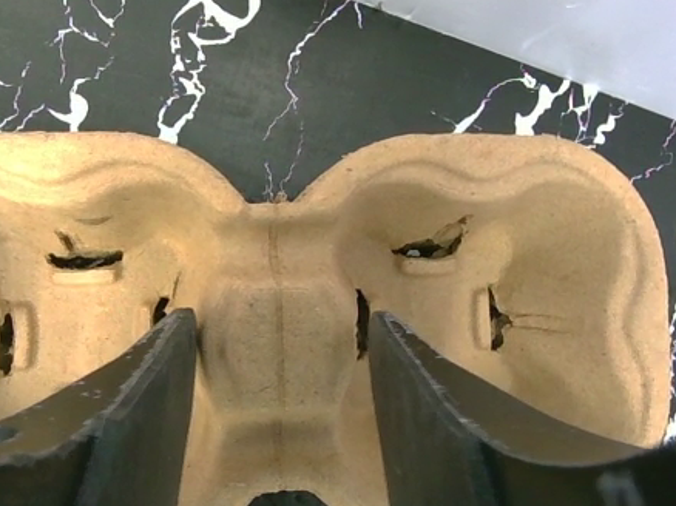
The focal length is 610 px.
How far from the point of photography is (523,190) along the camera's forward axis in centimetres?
15.3

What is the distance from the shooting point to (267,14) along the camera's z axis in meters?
0.226

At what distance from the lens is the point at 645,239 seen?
157 mm

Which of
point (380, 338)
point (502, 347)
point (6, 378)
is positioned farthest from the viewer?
point (502, 347)

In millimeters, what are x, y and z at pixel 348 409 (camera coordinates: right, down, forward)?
(2, 38, 147)

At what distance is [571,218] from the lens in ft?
0.527

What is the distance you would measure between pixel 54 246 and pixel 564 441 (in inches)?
5.30

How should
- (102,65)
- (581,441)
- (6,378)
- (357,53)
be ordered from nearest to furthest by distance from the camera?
(581,441)
(6,378)
(102,65)
(357,53)

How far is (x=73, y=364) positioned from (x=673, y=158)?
0.808 ft

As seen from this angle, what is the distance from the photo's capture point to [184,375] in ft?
0.418

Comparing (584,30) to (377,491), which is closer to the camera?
(377,491)

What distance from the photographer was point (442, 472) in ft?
0.268

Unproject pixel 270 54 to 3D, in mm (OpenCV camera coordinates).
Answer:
(-26, -75, 226)

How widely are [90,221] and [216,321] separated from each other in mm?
42

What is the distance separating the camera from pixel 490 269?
0.586 ft

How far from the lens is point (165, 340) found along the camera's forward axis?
0.118 m

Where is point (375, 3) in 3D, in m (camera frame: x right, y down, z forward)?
(0.014, -0.096, 0.233)

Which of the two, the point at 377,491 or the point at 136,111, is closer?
the point at 377,491

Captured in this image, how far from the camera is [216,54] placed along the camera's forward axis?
0.221 m

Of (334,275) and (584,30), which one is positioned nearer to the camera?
(334,275)

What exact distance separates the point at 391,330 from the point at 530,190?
5.5cm

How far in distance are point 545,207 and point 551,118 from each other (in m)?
0.106

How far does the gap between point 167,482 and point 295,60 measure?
0.166 meters
